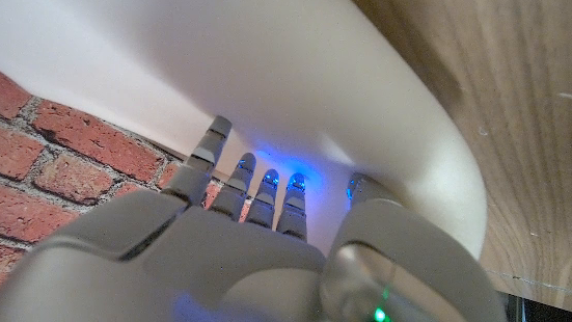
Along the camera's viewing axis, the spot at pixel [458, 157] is 4 in out.
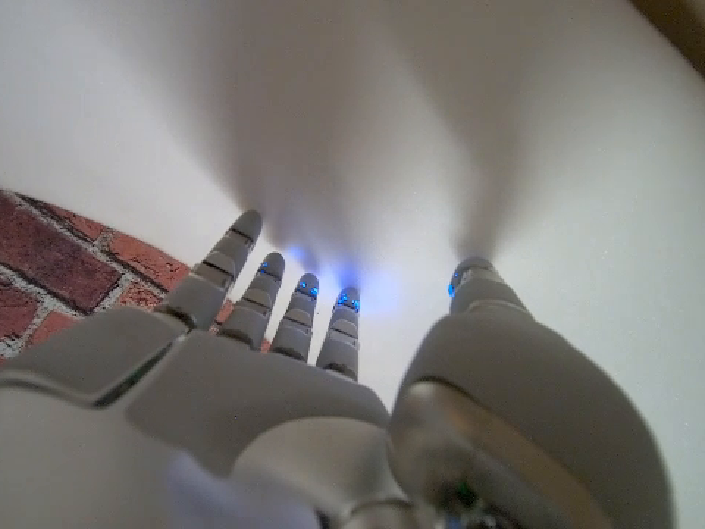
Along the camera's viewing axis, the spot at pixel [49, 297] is 12 in out.
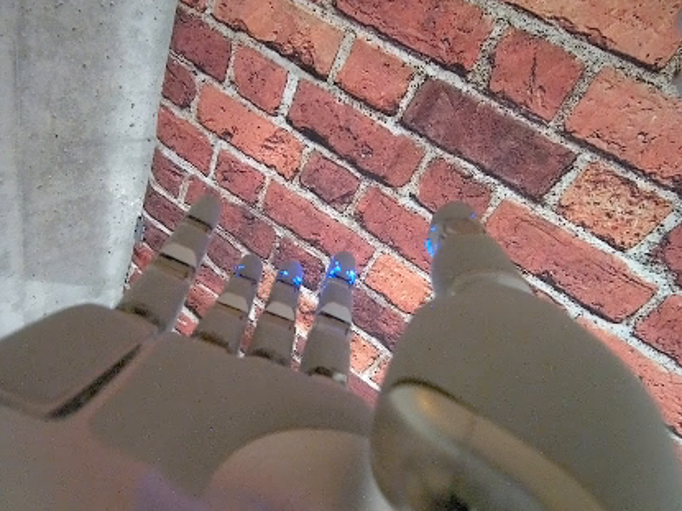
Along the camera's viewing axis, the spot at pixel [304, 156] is 21 in out.
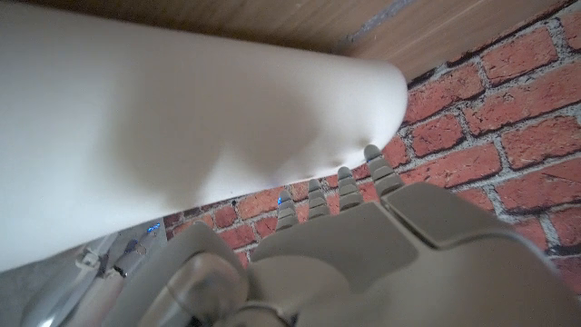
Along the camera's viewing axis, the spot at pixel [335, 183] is 19 in out.
